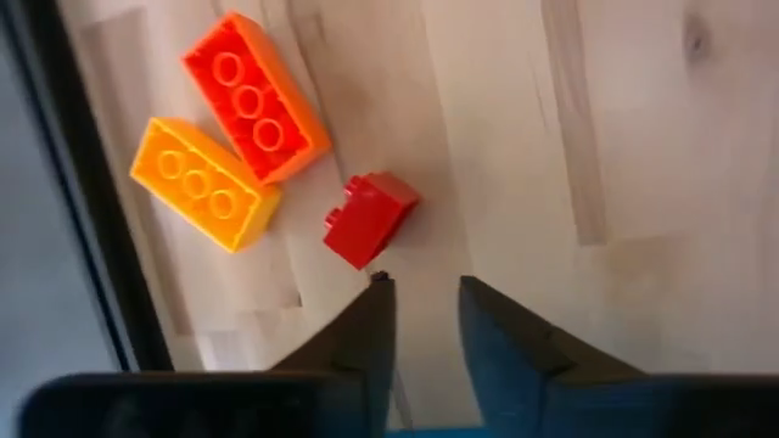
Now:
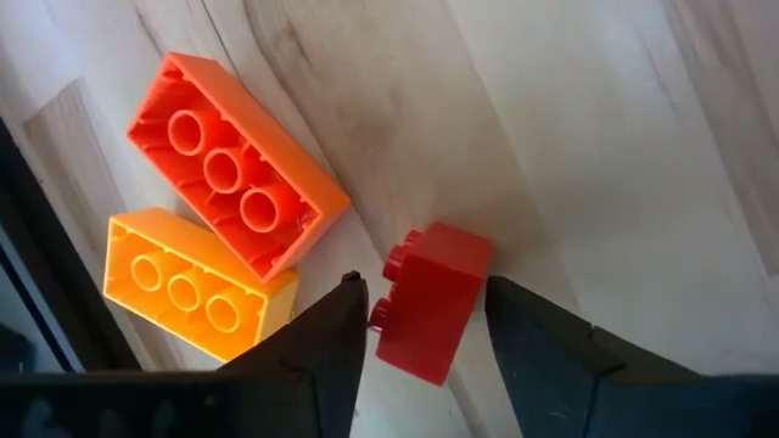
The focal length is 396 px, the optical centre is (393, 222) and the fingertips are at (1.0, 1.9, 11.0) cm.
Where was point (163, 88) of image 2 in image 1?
[218, 34]
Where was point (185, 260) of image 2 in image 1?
[203, 160]
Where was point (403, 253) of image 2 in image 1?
[361, 179]
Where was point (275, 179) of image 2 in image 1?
[284, 116]
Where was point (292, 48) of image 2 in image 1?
[315, 27]
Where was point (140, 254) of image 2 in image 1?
[168, 150]
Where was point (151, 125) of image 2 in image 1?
[202, 58]
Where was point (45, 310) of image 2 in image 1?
[71, 173]
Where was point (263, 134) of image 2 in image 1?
[284, 83]
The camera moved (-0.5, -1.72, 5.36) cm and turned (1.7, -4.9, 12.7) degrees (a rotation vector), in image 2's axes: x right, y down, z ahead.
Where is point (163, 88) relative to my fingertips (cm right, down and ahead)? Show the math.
In image 1: (218, 34)
Lens distortion: small
With the camera's turn undone = (218, 34) rotated by (-1.7, 4.9, -12.7) degrees = (225, 92)
Shift in x = 225 − 163 = 62 px
Pixels from centre = 225 − 393 = -168 px
Depth = (focal length × move right − pixels from centre × move ahead) ÷ shift = (396 × (-0.5) − (-168) × 5.36) ÷ 62 = (-198 − (-900.48)) ÷ 62 = 702.48 ÷ 62 = 11.3 cm
Right of the camera = (x − centre x) × depth ÷ focal length = (163 − 393) × 11.3 ÷ 396 = -6.6 cm
Down from the camera = (y − centre y) × depth ÷ focal length = (88 − 222) × 11.3 ÷ 396 = -3.8 cm
Offset = (right, down, depth) − fingertips = (-6.6, -3.8, 11.3) − (1.0, 1.9, 11.0) = (-7.6, -5.7, 0.3) cm
Would closing now pinch that exact spot? no
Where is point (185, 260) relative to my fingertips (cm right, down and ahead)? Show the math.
In image 1: (203, 160)
Lens distortion: small
With the camera's turn undone = (203, 160) rotated by (-1.7, 4.9, -12.7) degrees = (236, 212)
Shift in x = 236 − 185 = 51 px
Pixels from centre = 236 − 393 = -157 px
Depth = (focal length × move right − pixels from centre × move ahead) ÷ shift = (396 × (-0.5) − (-157) × 5.36) ÷ 51 = (-198 − (-841.52)) ÷ 51 = 643.52 ÷ 51 = 12.6 cm
Right of the camera = (x − centre x) × depth ÷ focal length = (185 − 393) × 12.6 ÷ 396 = -6.6 cm
Down from the camera = (y − centre y) × depth ÷ focal length = (260 − 222) × 12.6 ÷ 396 = 1.2 cm
Offset = (right, down, depth) − fingertips = (-6.6, 1.2, 12.6) − (1.0, 1.9, 11.0) = (-7.6, -0.7, 1.6) cm
Would closing now pinch that exact spot? no
